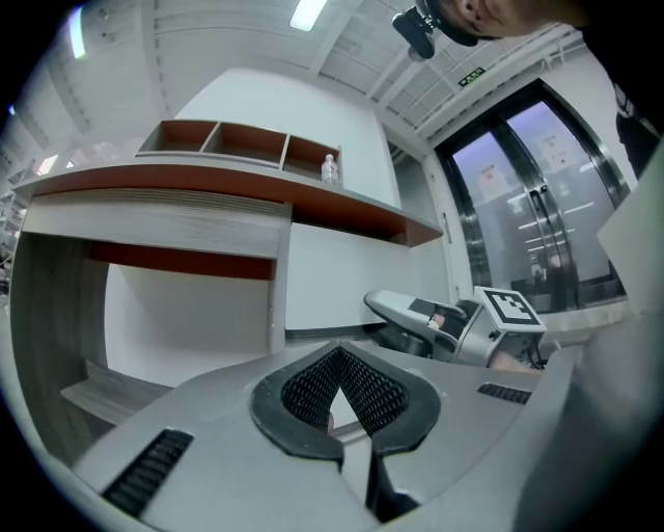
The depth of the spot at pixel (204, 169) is 11.6 cm.
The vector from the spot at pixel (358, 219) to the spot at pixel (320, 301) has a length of 13.5 cm.
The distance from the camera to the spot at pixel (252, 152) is 58.4 cm.
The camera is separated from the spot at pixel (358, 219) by 23.2 cm.
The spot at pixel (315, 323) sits 16.9 cm from the camera.
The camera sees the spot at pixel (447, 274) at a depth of 139.2 cm.
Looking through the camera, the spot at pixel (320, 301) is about 17.5 cm away.
